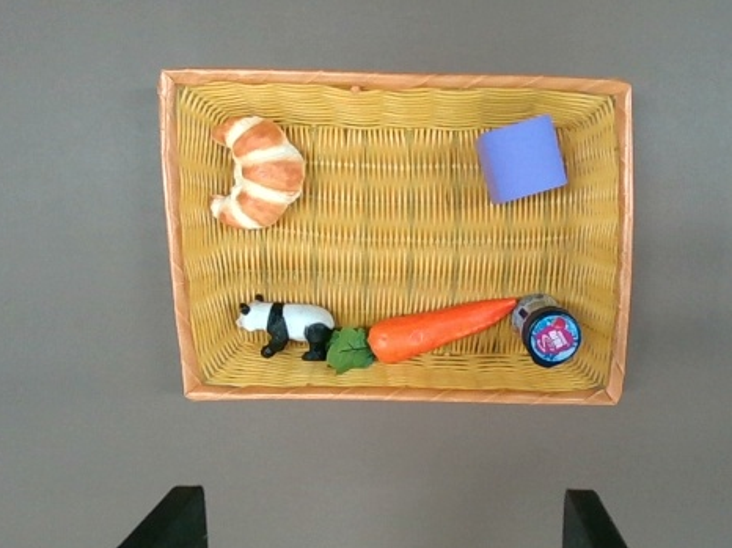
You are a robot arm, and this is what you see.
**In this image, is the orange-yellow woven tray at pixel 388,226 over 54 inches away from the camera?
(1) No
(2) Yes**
(1)

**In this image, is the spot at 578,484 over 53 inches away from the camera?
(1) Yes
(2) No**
(2)

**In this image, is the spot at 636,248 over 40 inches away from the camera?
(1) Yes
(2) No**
(2)

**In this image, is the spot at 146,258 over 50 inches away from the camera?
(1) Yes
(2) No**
(2)

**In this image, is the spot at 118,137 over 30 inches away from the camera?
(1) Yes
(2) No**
(2)

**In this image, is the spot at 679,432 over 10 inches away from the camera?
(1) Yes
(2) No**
(1)

